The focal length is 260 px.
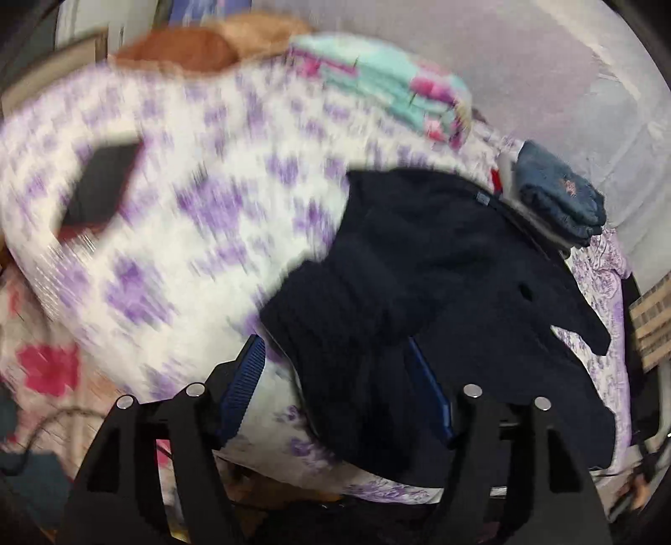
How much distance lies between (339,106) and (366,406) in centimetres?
44.1

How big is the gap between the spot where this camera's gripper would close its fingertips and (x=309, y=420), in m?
0.051

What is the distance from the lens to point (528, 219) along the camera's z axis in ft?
1.252

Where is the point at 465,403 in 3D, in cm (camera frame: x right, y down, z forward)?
(4.2, 4.1, 6.7)

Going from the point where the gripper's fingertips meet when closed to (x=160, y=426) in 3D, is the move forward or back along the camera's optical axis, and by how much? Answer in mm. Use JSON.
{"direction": "back", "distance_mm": 74}

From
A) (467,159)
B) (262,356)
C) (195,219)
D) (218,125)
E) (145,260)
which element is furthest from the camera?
(467,159)

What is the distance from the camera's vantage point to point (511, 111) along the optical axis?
1.950 ft

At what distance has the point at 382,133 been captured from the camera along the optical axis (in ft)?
1.213

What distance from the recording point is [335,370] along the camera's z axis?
5.80 inches

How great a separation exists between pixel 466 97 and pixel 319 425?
2.561 ft

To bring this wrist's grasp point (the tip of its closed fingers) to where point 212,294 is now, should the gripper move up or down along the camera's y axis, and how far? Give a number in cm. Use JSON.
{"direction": "up", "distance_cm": 2.3}

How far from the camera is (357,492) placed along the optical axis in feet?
0.422

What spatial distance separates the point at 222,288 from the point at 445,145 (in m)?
0.503

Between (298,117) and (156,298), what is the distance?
303 millimetres

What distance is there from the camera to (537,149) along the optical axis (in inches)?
14.27

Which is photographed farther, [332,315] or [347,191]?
[347,191]

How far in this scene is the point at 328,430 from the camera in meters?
0.130

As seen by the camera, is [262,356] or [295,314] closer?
[262,356]

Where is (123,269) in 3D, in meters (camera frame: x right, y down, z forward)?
(-0.142, -0.004, 0.132)

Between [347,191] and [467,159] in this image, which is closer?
[347,191]

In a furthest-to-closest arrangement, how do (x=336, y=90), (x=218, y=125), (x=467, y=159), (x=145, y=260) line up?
(x=467, y=159) → (x=336, y=90) → (x=218, y=125) → (x=145, y=260)

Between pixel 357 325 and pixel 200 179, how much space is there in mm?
178

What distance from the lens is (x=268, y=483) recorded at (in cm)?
11.2

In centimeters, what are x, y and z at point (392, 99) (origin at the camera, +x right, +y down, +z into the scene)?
(12.2, -36.6, 43.6)

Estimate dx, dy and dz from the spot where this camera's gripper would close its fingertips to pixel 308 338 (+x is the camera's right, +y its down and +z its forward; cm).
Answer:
(-1.5, 0.3, 2.1)

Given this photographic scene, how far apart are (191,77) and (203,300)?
0.430 meters

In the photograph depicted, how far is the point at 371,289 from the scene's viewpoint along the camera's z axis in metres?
0.177
